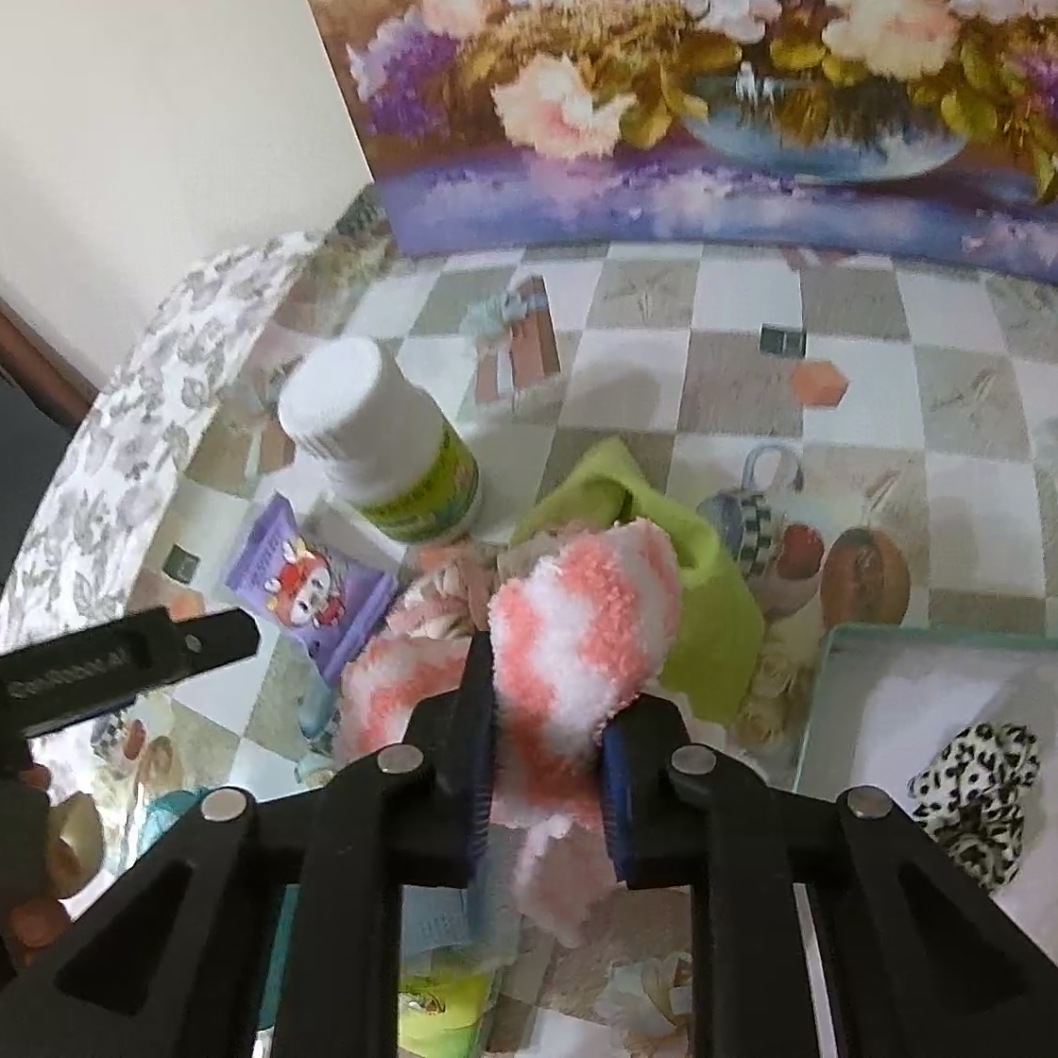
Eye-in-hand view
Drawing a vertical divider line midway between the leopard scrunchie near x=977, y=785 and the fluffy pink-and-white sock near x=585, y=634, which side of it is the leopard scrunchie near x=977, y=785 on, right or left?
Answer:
right
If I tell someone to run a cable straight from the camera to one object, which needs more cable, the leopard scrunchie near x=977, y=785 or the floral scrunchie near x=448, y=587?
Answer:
the floral scrunchie
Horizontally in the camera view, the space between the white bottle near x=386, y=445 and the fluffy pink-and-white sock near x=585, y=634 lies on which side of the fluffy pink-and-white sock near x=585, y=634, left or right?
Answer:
left
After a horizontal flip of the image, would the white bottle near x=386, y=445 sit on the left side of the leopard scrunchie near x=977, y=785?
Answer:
no
